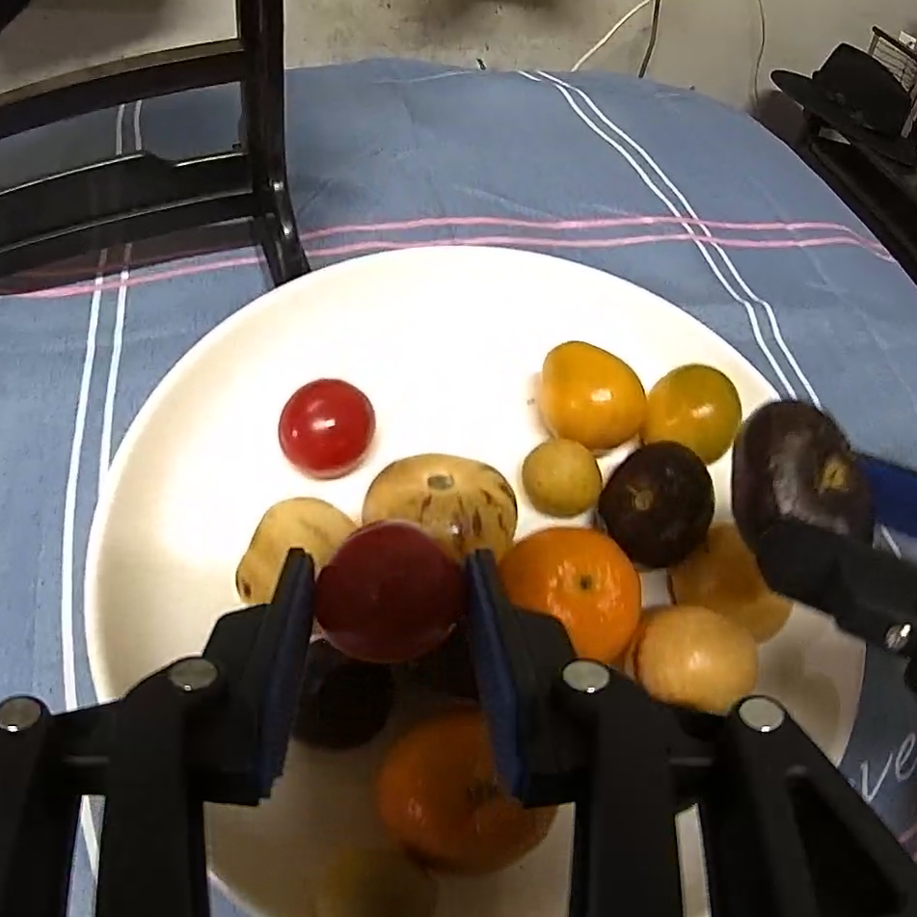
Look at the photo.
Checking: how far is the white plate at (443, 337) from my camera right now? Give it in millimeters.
228
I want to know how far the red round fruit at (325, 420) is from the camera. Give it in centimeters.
18.6
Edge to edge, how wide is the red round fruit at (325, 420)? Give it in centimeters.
2.9
